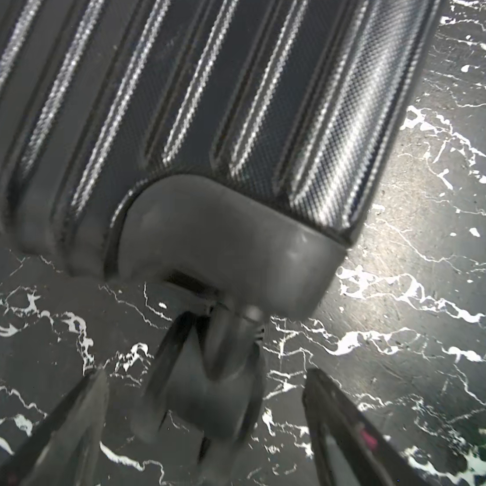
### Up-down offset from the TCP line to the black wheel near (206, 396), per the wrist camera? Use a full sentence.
Measured in the wrist cam image, the black wheel near (206, 396)'s vertical distance from the end effector's aim line is 1.2 cm down.

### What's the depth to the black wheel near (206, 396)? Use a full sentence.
In camera coordinates, the black wheel near (206, 396) has a depth of 10.4 cm.

